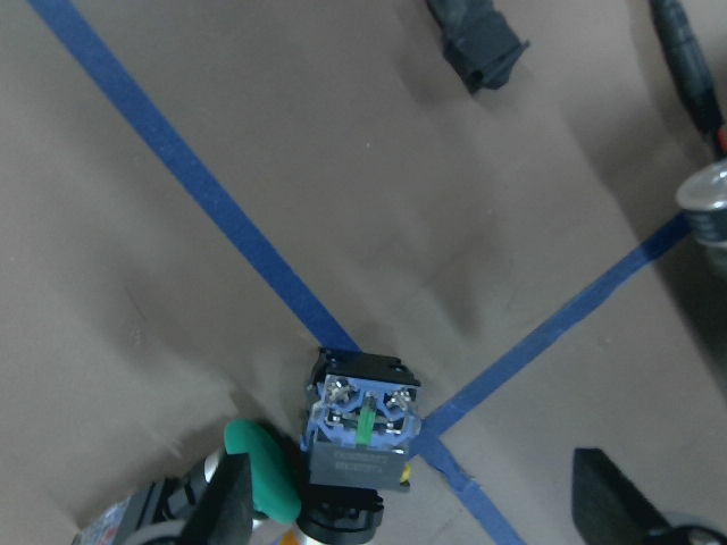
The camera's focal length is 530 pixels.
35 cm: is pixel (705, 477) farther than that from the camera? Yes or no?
No.

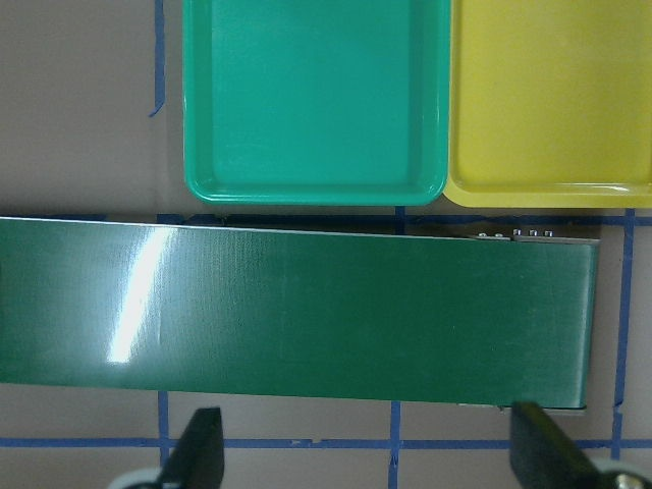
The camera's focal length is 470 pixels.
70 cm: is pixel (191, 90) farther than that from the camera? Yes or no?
No.

